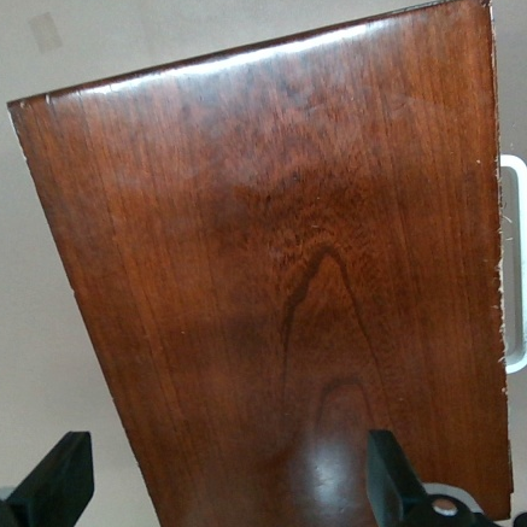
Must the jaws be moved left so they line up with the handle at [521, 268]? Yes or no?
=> no
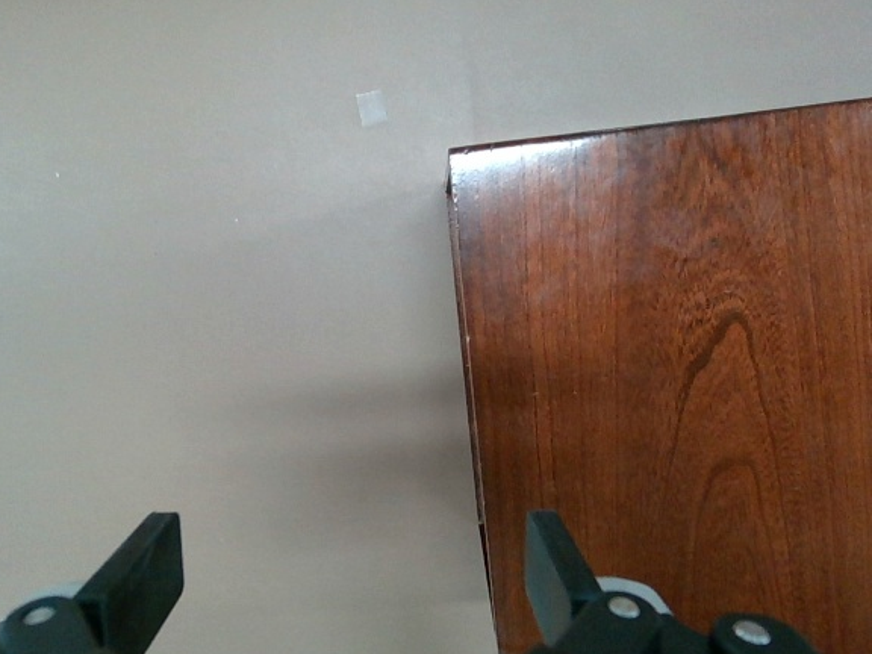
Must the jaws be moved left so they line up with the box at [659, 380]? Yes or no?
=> no
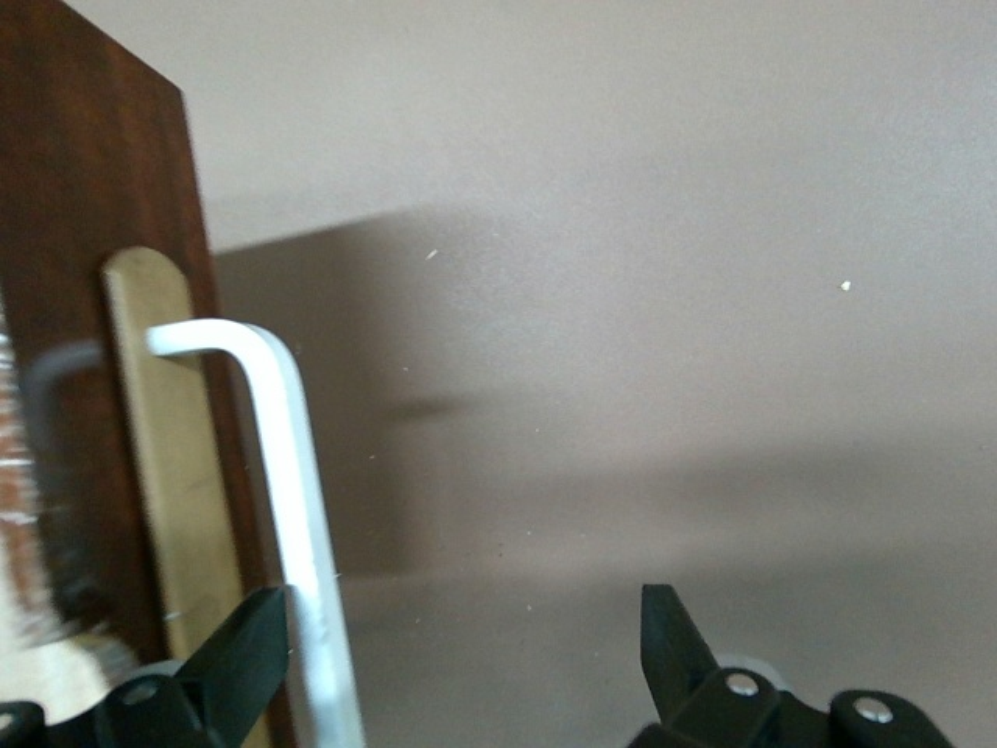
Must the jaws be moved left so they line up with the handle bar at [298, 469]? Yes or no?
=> yes
